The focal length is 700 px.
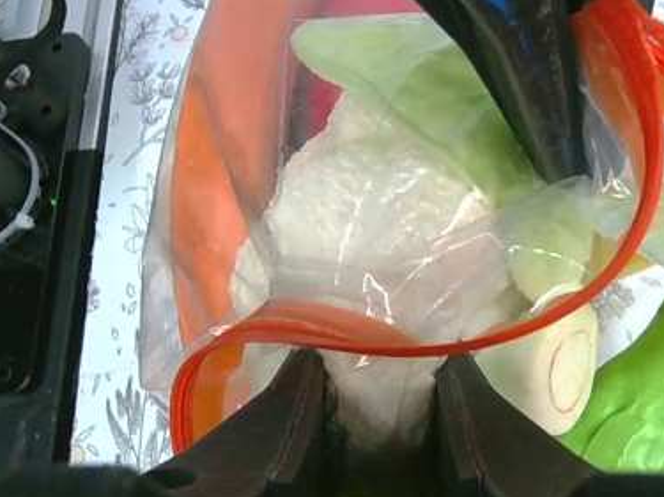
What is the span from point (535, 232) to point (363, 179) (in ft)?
0.10

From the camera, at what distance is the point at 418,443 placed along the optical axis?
115mm

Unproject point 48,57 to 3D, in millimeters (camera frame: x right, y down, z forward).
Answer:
(-154, -105, 395)

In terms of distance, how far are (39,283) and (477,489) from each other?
0.32 m

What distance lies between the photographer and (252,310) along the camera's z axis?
128mm

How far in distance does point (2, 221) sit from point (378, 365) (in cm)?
28.3

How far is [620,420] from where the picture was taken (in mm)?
156

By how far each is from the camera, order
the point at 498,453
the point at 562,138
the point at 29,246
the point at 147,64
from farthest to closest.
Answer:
the point at 147,64, the point at 29,246, the point at 562,138, the point at 498,453

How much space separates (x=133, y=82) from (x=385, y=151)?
0.29 meters

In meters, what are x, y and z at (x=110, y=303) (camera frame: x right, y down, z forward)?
(-0.105, 0.026, 0.340)

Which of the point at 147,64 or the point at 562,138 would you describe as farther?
the point at 147,64

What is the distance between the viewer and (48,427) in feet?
1.08

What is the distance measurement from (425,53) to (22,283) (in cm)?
28.3

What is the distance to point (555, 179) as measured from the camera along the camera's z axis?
0.371ft

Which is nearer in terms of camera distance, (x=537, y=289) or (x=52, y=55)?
(x=537, y=289)

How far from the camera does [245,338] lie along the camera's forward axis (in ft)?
0.40

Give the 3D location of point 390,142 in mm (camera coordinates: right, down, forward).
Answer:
(11, -19, 124)

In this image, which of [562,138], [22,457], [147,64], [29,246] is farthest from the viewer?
[147,64]

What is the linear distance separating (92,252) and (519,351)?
0.28 metres

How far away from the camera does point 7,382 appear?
1.094 feet

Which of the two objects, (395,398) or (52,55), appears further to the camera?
(52,55)

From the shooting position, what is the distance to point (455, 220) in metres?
0.12

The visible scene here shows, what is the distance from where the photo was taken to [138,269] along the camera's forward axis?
0.34m
